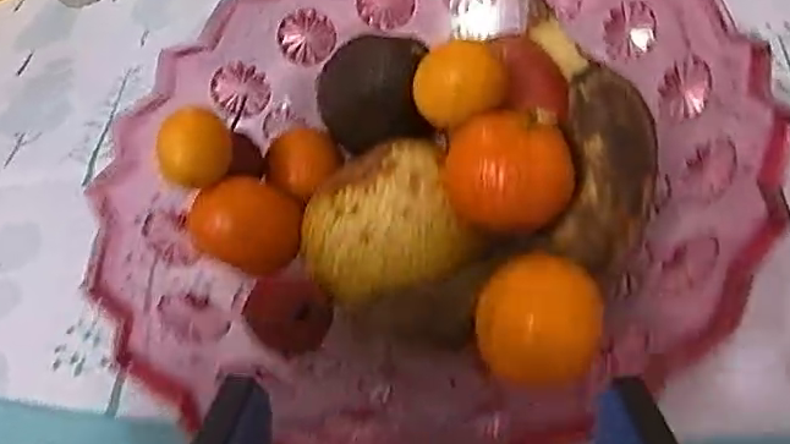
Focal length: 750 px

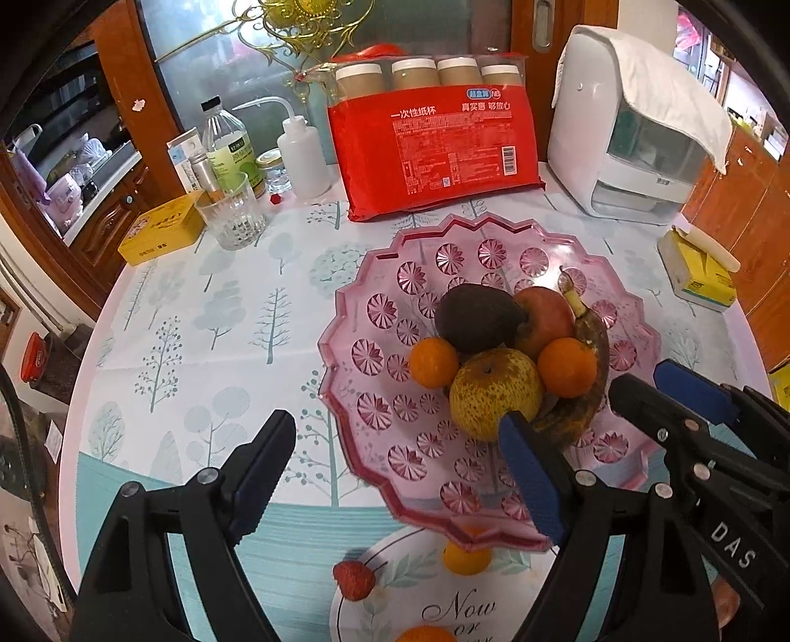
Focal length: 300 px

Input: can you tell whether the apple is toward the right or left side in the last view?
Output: right
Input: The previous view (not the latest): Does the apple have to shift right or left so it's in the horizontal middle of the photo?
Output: left
